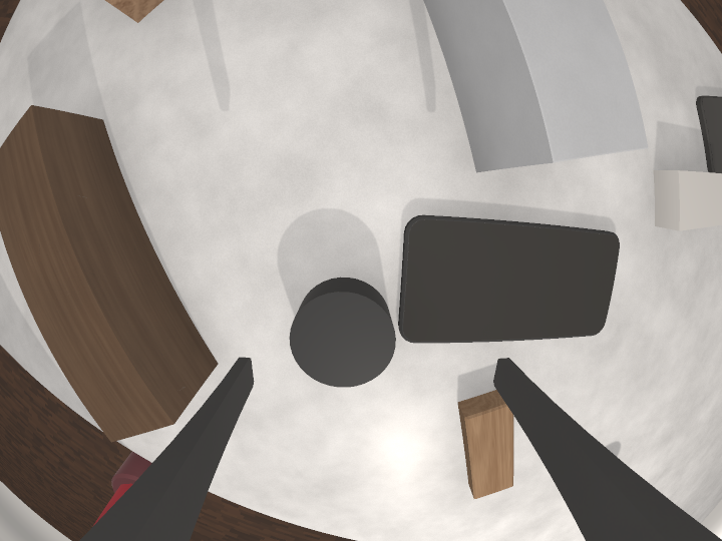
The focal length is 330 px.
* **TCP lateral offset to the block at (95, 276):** Left: 13.4 cm
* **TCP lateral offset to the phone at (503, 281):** Right: 7.9 cm
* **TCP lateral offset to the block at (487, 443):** Right: 8.2 cm
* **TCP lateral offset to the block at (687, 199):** Right: 22.9 cm
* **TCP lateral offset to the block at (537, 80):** Right: 5.5 cm
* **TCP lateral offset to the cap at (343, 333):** Left: 1.4 cm
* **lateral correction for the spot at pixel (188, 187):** Left
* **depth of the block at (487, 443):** 19.6 cm
